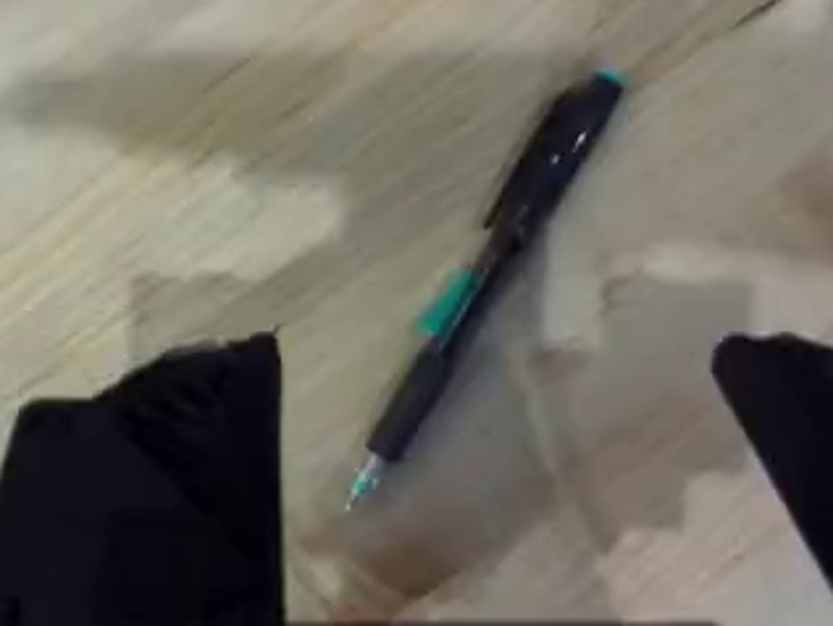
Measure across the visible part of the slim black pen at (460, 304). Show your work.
True size ~ 12.8 cm
Endpoints: (370, 453), (604, 71)
Size in pixels = sqrt((604 - 370)**2 + (453 - 71)**2) = 448 px
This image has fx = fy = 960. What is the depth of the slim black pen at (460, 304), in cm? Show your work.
Depth = focal length * true size / size in pixels = 960 * 12.8 / 448 = 27.4 cm
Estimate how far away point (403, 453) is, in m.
0.29
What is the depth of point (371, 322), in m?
0.28
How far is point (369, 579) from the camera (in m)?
0.29
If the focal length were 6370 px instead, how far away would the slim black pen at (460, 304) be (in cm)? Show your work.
Depth = focal length * true size / size in pixels = 6370 * 12.8 / 448 = 182.0 cm
